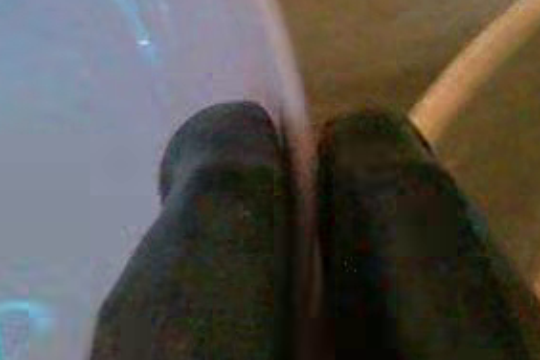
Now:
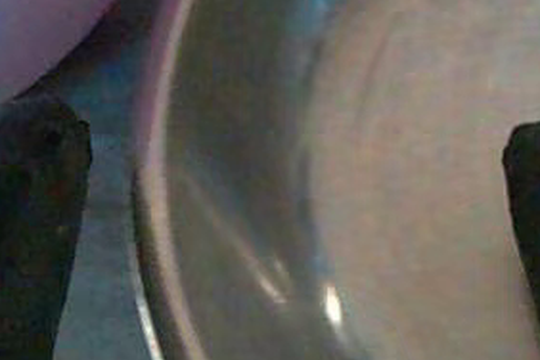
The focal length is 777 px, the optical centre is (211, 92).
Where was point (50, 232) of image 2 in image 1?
on the gripper
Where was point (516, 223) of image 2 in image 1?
on the gripper
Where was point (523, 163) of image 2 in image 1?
on the gripper
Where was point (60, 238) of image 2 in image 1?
on the gripper
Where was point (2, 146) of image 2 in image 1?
on the gripper
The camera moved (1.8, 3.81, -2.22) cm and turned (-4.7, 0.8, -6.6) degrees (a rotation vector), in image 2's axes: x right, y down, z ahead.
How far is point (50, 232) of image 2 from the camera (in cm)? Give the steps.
Same point in image 1: it moves with the camera, so can't triangulate
Estimated depth ≈ 8.4 cm
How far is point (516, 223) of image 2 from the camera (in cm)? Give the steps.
Same point in image 1: it moves with the camera, so can't triangulate
Estimated depth ≈ 10.4 cm
